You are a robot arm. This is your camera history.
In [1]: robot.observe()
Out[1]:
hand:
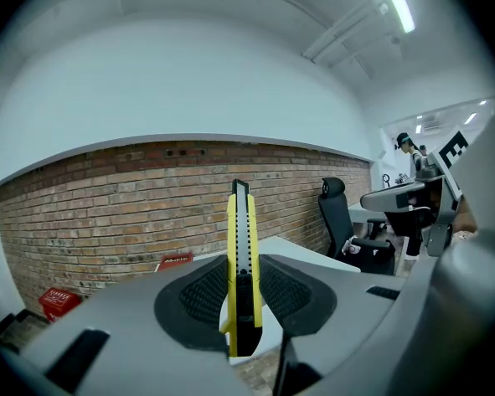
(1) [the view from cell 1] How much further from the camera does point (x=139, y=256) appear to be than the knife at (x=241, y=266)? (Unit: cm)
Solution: 42.4 cm
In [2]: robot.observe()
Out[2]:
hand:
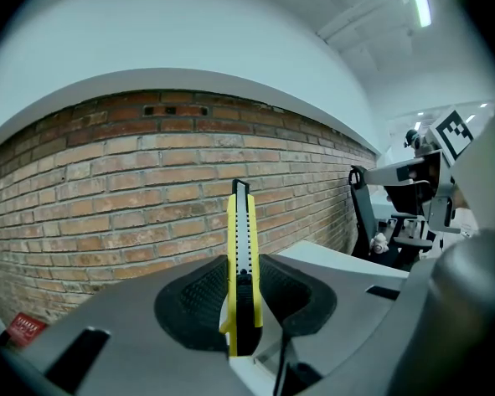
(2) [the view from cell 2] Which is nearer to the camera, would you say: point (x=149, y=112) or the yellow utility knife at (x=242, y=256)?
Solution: the yellow utility knife at (x=242, y=256)
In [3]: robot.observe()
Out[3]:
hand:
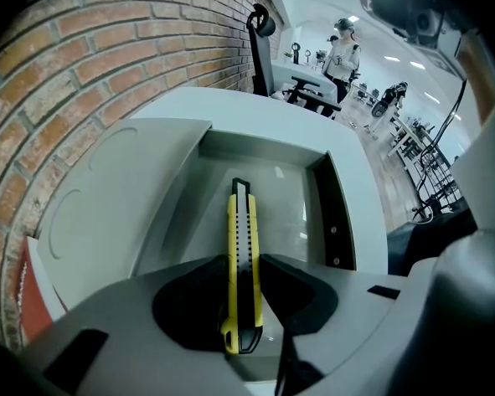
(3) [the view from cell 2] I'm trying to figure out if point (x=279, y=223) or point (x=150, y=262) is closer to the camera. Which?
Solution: point (x=150, y=262)
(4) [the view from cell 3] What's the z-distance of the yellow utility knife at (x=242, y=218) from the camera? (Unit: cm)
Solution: 11.1 cm
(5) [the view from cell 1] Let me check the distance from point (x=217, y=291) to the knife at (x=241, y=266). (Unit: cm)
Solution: 2.9 cm
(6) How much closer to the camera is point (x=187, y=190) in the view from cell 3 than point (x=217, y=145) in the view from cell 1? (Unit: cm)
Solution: 59.3 cm
